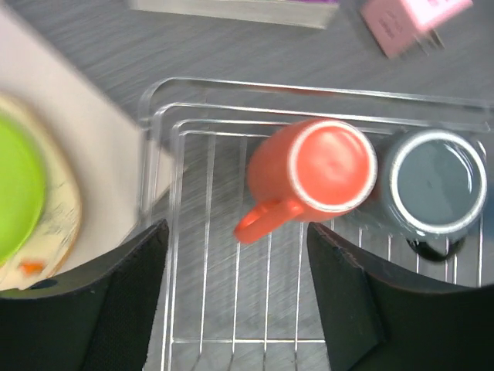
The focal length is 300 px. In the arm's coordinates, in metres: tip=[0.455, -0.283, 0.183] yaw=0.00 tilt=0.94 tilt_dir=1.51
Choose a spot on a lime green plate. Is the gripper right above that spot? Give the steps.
Lime green plate: pixel (23, 182)
Spot straight below the gripper: (229, 215)
Error right in the picture ≈ -0.184 m
Error up in the picture ≈ 0.030 m
Picture right, in the arm's axes = (cos(yaw), sin(yaw)) = (cos(0.00), sin(0.00)) = (1.000, 0.000)
Picture up, in the arm's axes = (-sin(yaw), cos(yaw)) = (0.000, 1.000)
Move = error right * picture right + error up * picture up = -0.184 * (1.000, 0.000) + 0.030 * (0.000, 1.000) = (-0.184, 0.030) m
Goal = tip + move = (0.455, -0.283) + (-0.184, 0.030) = (0.271, -0.253) m
Distance to move = sqrt((-0.184)^2 + 0.030^2) = 0.186 m
Lined up (within 0.02 m)? 0.186 >= 0.02, so no
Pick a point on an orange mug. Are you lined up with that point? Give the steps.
Orange mug: pixel (311, 173)
Spot straight below the gripper: (229, 215)
Error right in the picture ≈ 0.045 m
Error up in the picture ≈ 0.029 m
Picture right, in the arm's axes = (cos(yaw), sin(yaw)) = (cos(0.00), sin(0.00)) = (1.000, 0.000)
Picture up, in the arm's axes = (-sin(yaw), cos(yaw)) = (0.000, 1.000)
Move = error right * picture right + error up * picture up = 0.045 * (1.000, 0.000) + 0.029 * (0.000, 1.000) = (0.045, 0.029) m
Goal = tip + move = (0.455, -0.283) + (0.045, 0.029) = (0.500, -0.254) m
Distance to move = sqrt(0.045^2 + 0.029^2) = 0.054 m
Lined up (within 0.02 m)? 0.054 >= 0.02, so no
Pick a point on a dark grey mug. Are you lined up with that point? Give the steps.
Dark grey mug: pixel (429, 193)
Spot straight below the gripper: (229, 215)
Error right in the picture ≈ 0.135 m
Error up in the picture ≈ 0.017 m
Picture right, in the arm's axes = (cos(yaw), sin(yaw)) = (cos(0.00), sin(0.00)) = (1.000, 0.000)
Picture up, in the arm's axes = (-sin(yaw), cos(yaw)) = (0.000, 1.000)
Move = error right * picture right + error up * picture up = 0.135 * (1.000, 0.000) + 0.017 * (0.000, 1.000) = (0.135, 0.017) m
Goal = tip + move = (0.455, -0.283) + (0.135, 0.017) = (0.590, -0.266) m
Distance to move = sqrt(0.135^2 + 0.017^2) = 0.136 m
Lined up (within 0.02 m)? 0.136 >= 0.02, so no
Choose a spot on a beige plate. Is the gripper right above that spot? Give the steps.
Beige plate: pixel (40, 258)
Spot straight below the gripper: (229, 215)
Error right in the picture ≈ -0.174 m
Error up in the picture ≈ -0.039 m
Picture right, in the arm's axes = (cos(yaw), sin(yaw)) = (cos(0.00), sin(0.00)) = (1.000, 0.000)
Picture up, in the arm's axes = (-sin(yaw), cos(yaw)) = (0.000, 1.000)
Move = error right * picture right + error up * picture up = -0.174 * (1.000, 0.000) + (-0.039) * (0.000, 1.000) = (-0.174, -0.039) m
Goal = tip + move = (0.455, -0.283) + (-0.174, -0.039) = (0.281, -0.322) m
Distance to move = sqrt((-0.174)^2 + (-0.039)^2) = 0.178 m
Lined up (within 0.02 m)? 0.178 >= 0.02, so no
